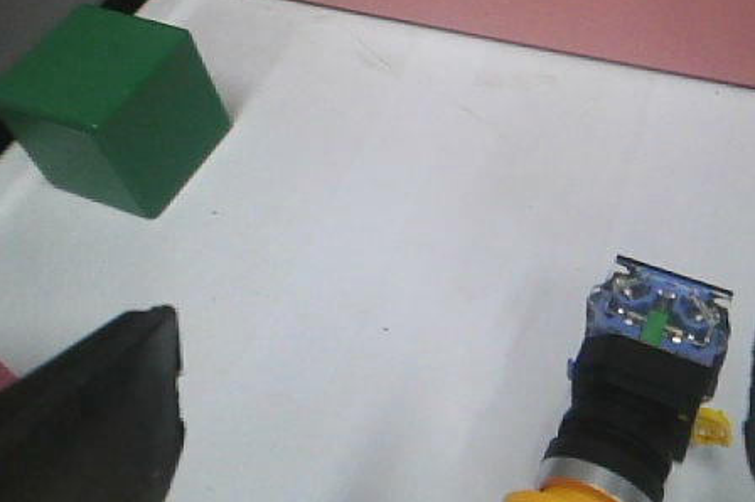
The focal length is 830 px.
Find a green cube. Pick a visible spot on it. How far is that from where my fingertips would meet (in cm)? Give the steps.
Where the fingertips would meet: at (456, 407), depth ≈ 11.6 cm
Green cube: at (112, 105), depth ≈ 25.9 cm
Ahead = object depth − fingertip depth = 25.9 − 11.6 = 14.3 cm
Right of the fingertips ≈ -10.7 cm
Down from the fingertips ≈ -5.3 cm
Total distance = √(ahead² + right² + down²) = √(14.3² + (-10.7)² + (-5.3)²) = 18.6 cm
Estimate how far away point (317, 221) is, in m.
0.28
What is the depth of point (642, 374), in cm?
20.7
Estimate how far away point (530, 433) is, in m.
0.23
